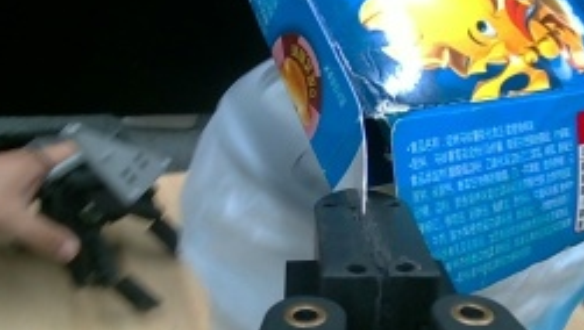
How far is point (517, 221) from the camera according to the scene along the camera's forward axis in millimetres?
145

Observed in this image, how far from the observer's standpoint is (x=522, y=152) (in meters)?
0.144

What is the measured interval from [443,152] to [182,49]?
147.8 cm

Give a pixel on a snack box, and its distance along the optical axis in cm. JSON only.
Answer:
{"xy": [471, 66], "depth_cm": 14.5}

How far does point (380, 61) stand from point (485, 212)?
50mm

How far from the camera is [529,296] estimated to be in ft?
0.798

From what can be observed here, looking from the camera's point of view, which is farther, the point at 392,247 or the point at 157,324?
the point at 157,324

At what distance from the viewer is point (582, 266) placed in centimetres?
24.7

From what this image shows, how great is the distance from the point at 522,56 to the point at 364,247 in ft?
0.349

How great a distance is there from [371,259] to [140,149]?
1.187ft

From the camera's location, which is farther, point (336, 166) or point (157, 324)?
point (157, 324)

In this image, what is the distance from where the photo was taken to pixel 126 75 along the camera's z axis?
5.048 feet

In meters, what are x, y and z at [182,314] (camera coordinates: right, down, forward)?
(-0.097, 0.133, 0.446)

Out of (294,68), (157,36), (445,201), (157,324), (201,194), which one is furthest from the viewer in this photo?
(157,36)

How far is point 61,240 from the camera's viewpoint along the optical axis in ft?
1.283

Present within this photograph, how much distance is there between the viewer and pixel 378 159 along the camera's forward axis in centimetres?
12.3

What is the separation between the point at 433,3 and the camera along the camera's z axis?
156mm

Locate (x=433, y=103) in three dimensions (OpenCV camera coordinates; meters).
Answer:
(0.037, -0.016, 0.130)
